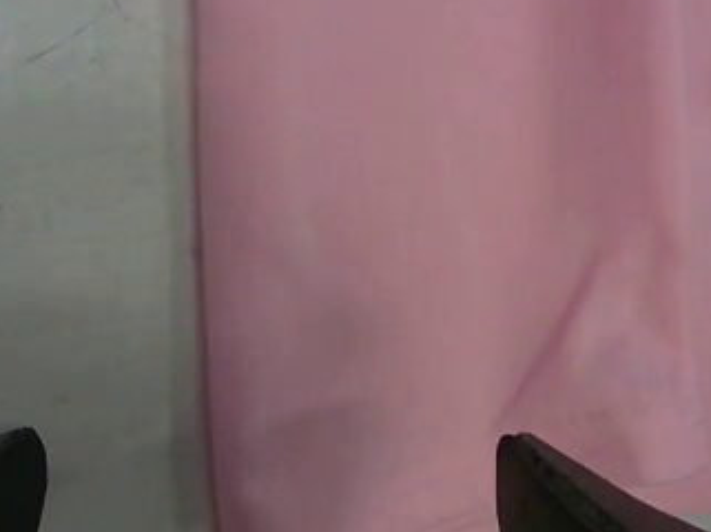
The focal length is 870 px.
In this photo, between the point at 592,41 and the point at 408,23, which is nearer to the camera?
the point at 408,23

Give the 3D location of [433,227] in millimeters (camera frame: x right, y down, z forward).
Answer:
(17, -8, 196)

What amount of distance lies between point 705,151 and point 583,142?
53 millimetres

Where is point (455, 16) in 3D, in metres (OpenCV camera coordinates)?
(0.021, -0.052, 0.191)

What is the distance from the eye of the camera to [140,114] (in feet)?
0.496

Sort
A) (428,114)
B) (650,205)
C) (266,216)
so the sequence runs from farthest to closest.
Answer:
(650,205), (428,114), (266,216)

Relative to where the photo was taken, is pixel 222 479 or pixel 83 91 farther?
pixel 222 479

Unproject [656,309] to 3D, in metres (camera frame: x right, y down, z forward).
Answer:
(0.085, 0.013, 0.252)

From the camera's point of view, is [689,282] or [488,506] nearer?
[488,506]

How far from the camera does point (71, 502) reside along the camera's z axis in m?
0.151

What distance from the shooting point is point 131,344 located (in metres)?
0.155

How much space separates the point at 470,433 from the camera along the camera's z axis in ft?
0.696

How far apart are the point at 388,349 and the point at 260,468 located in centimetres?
3.9

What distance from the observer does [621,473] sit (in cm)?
25.3

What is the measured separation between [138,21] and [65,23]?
0.013m

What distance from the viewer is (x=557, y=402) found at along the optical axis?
23.1cm

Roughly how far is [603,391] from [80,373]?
150 millimetres

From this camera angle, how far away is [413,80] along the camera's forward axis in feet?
0.613

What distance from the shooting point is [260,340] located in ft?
0.561

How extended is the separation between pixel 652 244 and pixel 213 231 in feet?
0.449

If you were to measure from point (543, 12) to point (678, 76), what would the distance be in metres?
0.055

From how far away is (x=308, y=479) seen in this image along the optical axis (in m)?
0.183

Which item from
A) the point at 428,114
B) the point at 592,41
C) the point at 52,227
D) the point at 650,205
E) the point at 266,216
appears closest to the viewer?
the point at 52,227
